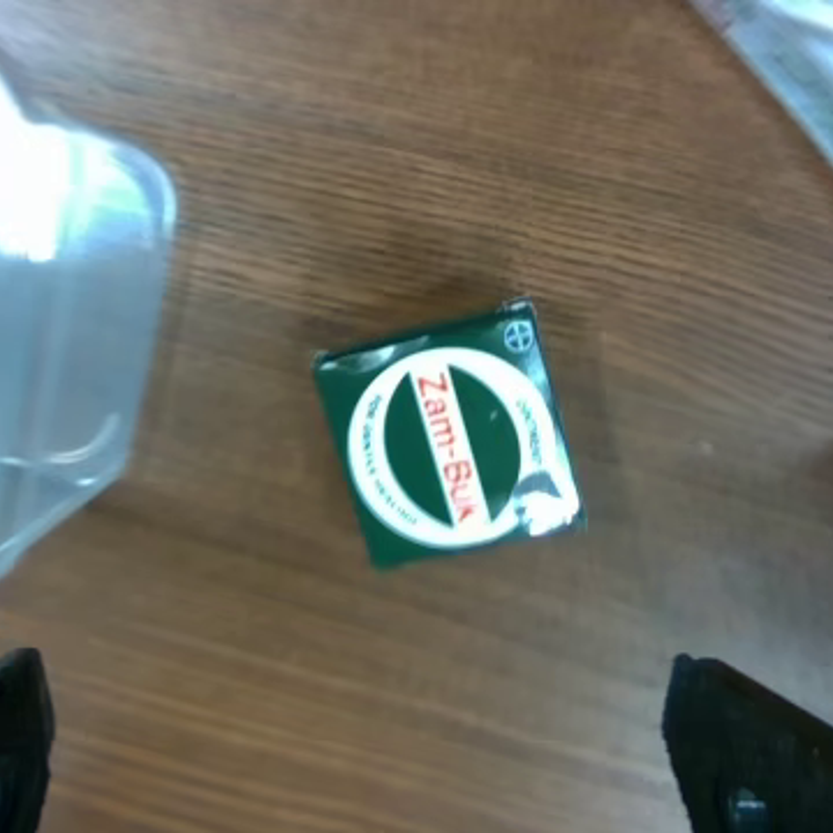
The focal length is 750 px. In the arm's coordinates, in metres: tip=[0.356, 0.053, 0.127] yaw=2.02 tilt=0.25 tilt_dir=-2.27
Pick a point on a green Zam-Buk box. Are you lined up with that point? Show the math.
Green Zam-Buk box: pixel (438, 394)
Going straight down, the gripper lands at: (421, 462)
Offset right in the picture ≈ 0.005 m
Offset up in the picture ≈ 0.019 m
Picture right, in the arm's axes = (cos(yaw), sin(yaw)) = (cos(2.02), sin(2.02)) = (-0.434, 0.901)
Picture up, in the arm's axes = (-sin(yaw), cos(yaw)) = (-0.901, -0.434)
Move = offset right * picture right + offset up * picture up = 0.005 * (-0.434, 0.901) + 0.019 * (-0.901, -0.434) = (-0.019, -0.004) m
Goal = tip + move = (0.356, 0.053) + (-0.019, -0.004) = (0.337, 0.049) m
Distance to move = sqrt((-0.019)^2 + (-0.004)^2) = 0.019 m
Lined up (within 0.02 m)? 0.019 < 0.02, so yes
